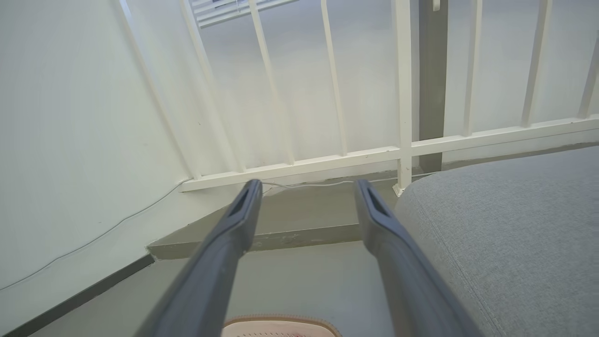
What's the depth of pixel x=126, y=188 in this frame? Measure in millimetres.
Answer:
About 789 millimetres
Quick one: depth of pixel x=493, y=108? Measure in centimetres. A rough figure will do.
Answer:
About 72 centimetres
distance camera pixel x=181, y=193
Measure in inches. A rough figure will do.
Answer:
About 36 inches
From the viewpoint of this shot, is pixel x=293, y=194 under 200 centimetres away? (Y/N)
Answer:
Y
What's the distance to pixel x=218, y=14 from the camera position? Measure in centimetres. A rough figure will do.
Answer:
About 81 centimetres
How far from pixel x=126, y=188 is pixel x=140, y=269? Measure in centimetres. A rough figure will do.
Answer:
About 34 centimetres
